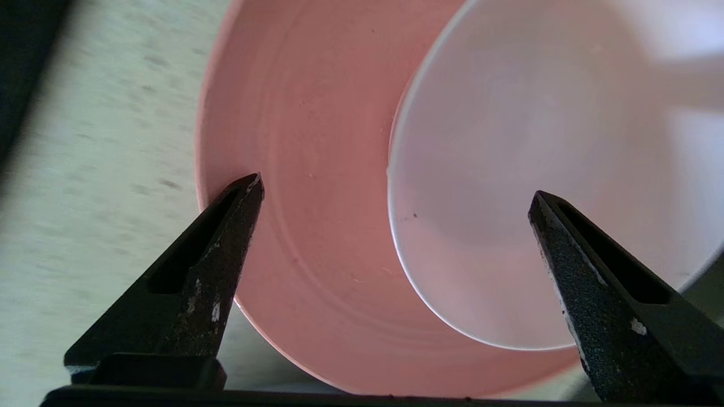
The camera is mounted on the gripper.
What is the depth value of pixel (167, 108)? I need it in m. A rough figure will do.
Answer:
About 0.12 m.
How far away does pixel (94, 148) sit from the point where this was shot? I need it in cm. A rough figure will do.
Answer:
About 12 cm.
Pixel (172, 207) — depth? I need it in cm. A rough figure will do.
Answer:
About 14 cm.
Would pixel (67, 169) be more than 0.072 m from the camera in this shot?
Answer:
Yes.
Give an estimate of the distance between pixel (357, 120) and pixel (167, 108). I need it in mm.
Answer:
About 64 mm.
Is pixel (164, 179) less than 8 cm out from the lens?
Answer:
No.
